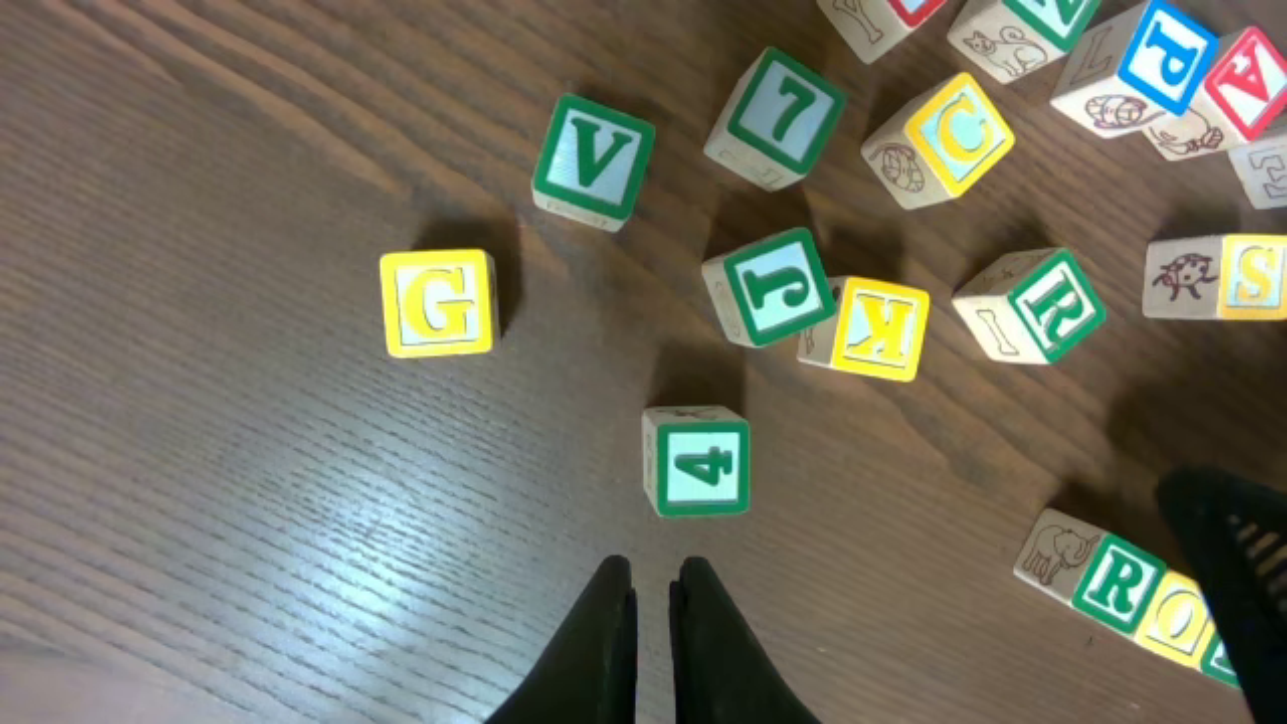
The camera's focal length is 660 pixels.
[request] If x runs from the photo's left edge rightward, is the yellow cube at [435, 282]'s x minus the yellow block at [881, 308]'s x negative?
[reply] yes
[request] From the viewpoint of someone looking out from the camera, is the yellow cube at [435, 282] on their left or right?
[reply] left
